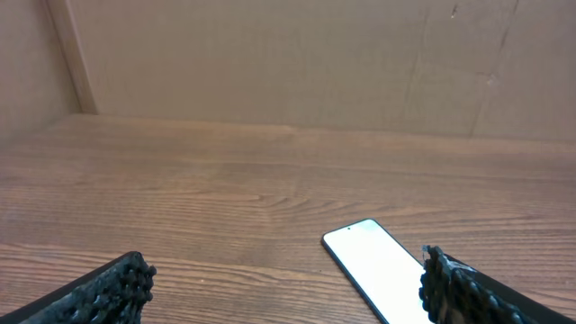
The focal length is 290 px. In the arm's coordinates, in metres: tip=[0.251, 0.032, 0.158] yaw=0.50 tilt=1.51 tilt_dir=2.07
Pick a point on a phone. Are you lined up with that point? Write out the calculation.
Phone: at (379, 269)
Where the gripper would land if it went straight down: below the picture
Offset right in the picture ≈ 0.102 m
Offset up in the picture ≈ 0.140 m
Picture right, in the arm's axes = (cos(yaw), sin(yaw)) = (cos(0.50), sin(0.50)) = (0.878, 0.479)
Picture up, in the arm's axes = (-sin(yaw), cos(yaw)) = (-0.479, 0.878)
Move = offset right · picture right + offset up · picture up = 0.102 · (0.878, 0.479) + 0.140 · (-0.479, 0.878) = (0.022, 0.172) m
New position = tip + move = (0.251, 0.032) + (0.022, 0.172) = (0.273, 0.204) m
Length of the move = √(0.022² + 0.172²) = 0.173 m
Lined up (within 0.02 m)? 0.173 ≥ 0.02, so no
